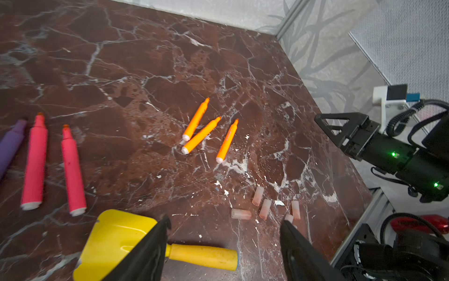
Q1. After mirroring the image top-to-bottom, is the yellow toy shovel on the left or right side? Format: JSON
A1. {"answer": "left"}

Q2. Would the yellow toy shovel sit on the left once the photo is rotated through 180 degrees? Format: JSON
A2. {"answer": "no"}

